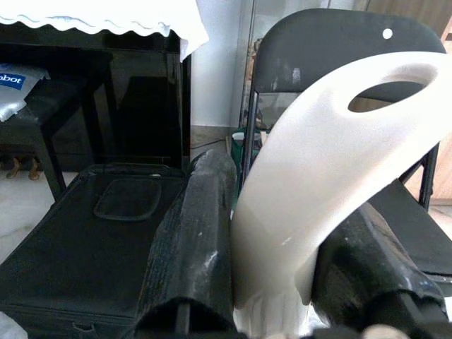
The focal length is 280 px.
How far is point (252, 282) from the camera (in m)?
0.06
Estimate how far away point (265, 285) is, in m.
0.06
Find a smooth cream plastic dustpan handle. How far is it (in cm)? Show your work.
Location: (314, 148)
Edges: (234, 272), (427, 52)
Span in the image = √((427 − 234)² + (272 − 52)²) = 293 px
True span ≈ 6.4 cm
Depth = focal length × true span / span in the image = 280 × 6.4 / 293 = 6.1 cm
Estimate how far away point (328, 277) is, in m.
0.06
